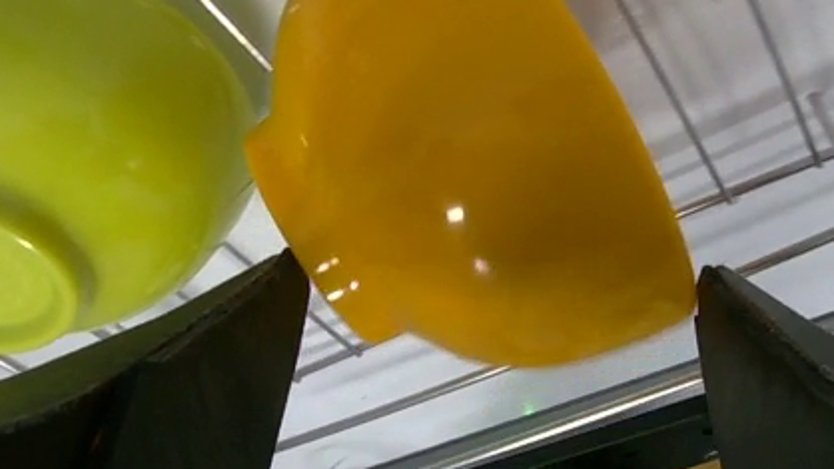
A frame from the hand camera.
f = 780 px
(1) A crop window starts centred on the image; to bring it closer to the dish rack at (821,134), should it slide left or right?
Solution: right
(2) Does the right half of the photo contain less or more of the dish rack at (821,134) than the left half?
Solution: more
